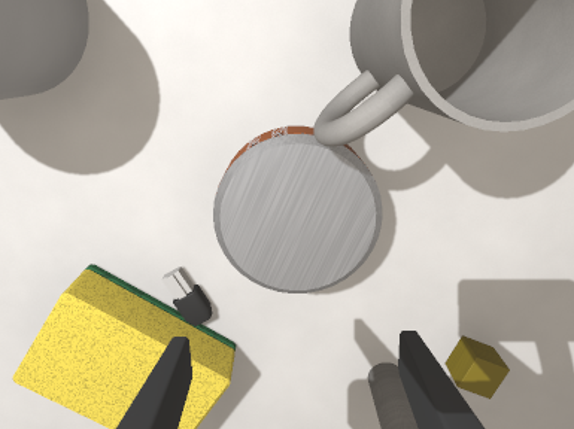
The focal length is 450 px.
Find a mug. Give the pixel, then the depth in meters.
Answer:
(492, 21), 0.214 meters

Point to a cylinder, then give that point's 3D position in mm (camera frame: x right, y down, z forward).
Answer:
(397, 419), at (60, 111, 247)

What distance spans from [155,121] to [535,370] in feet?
0.927

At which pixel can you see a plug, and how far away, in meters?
[188, 297], 0.261 meters

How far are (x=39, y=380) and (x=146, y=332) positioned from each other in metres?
0.066

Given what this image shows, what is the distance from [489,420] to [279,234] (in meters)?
0.209

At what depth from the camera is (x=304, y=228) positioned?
0.223m

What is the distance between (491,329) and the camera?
284mm

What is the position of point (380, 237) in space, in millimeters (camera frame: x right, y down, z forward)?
(55, 13, 263)

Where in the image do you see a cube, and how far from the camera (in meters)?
[476,367], 0.266 meters

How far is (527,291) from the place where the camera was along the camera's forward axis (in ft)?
0.904

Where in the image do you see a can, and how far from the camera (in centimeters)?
[297, 212], 22.0 centimeters

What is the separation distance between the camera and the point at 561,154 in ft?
0.812

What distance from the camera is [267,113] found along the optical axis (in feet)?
0.782

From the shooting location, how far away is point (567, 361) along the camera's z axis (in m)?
0.293

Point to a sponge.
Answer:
(120, 352)

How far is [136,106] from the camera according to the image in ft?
0.775

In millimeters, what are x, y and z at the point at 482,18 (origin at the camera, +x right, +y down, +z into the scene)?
(97, -98, 220)

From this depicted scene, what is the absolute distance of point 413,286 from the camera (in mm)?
274

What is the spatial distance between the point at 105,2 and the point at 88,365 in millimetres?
190
